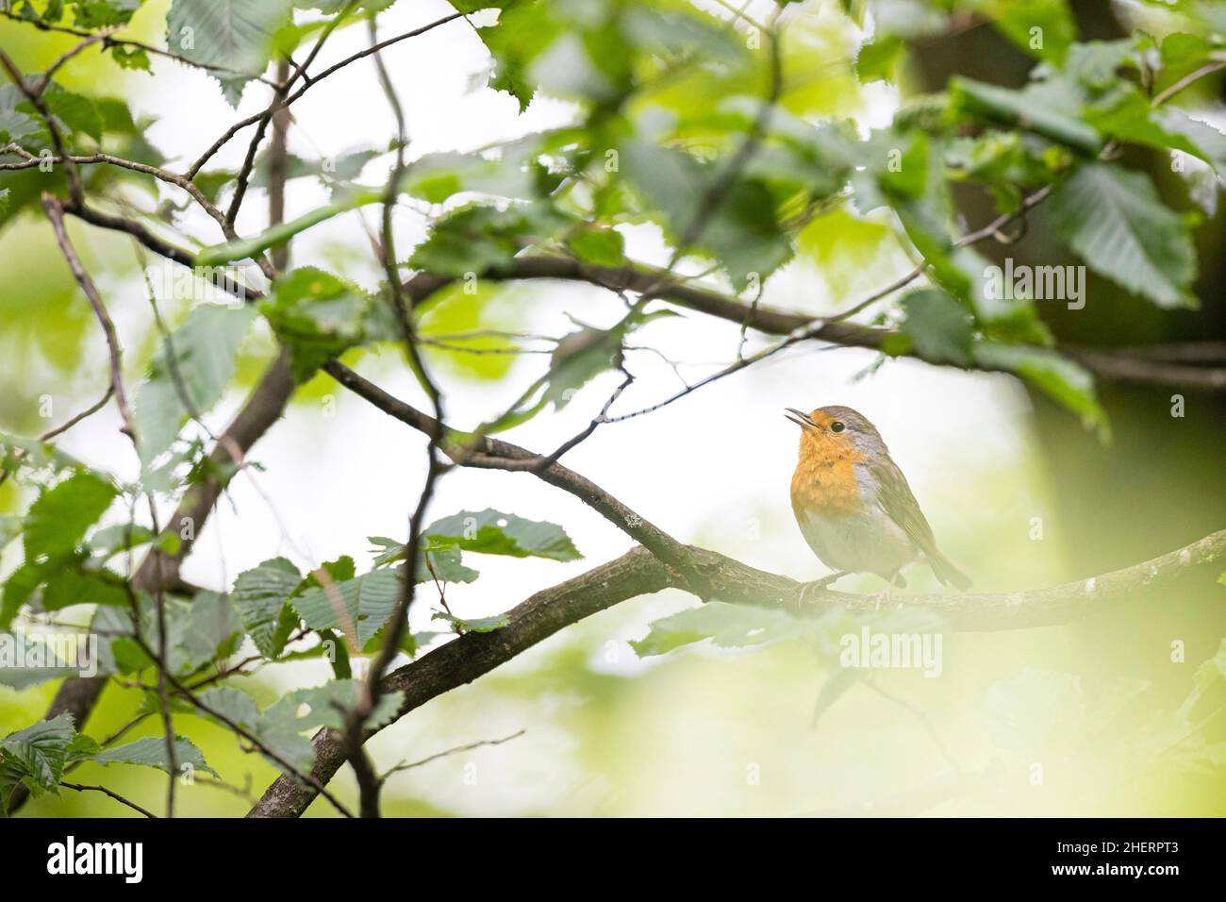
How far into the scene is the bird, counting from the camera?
27.9in.
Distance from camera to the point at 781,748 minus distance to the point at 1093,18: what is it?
10.9in.
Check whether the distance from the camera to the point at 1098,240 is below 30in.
Yep.
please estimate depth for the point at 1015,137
14.3in.
